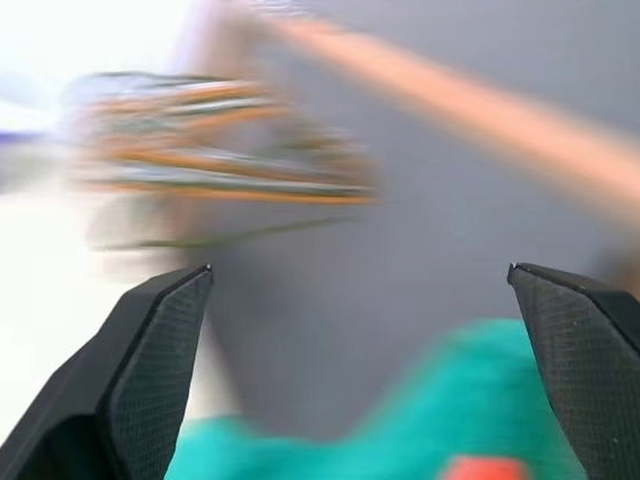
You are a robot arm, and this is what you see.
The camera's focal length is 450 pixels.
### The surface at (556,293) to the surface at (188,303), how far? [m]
0.073

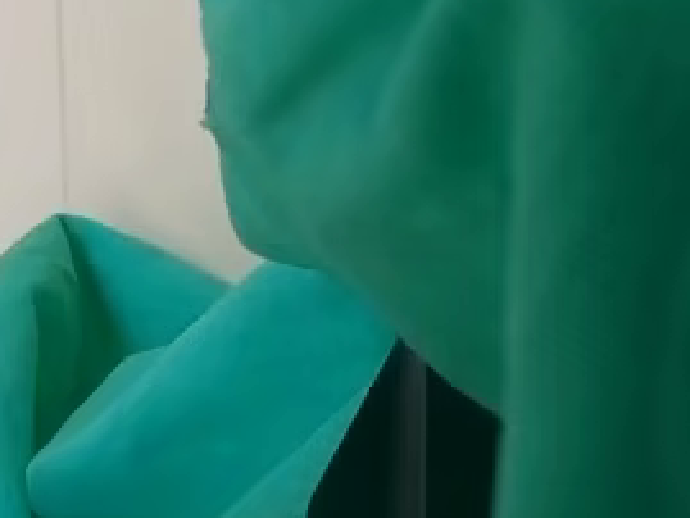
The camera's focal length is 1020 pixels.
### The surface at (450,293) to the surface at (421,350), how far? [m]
0.005

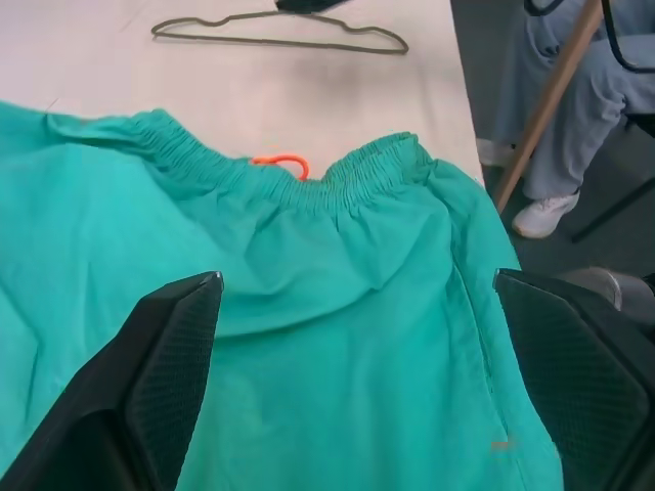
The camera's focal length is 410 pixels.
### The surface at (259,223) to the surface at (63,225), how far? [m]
0.110

